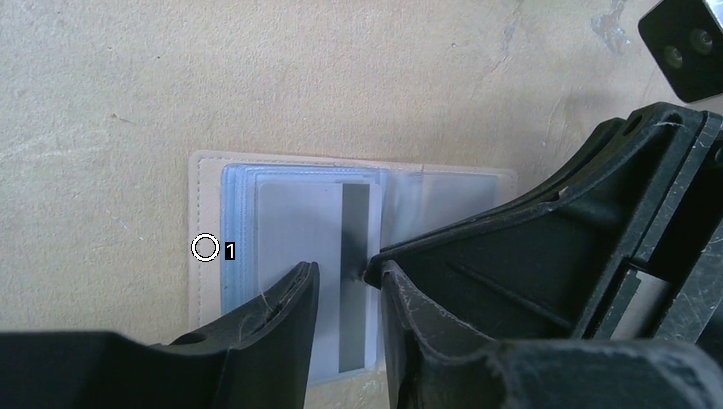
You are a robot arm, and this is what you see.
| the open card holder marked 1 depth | 14.8 cm |
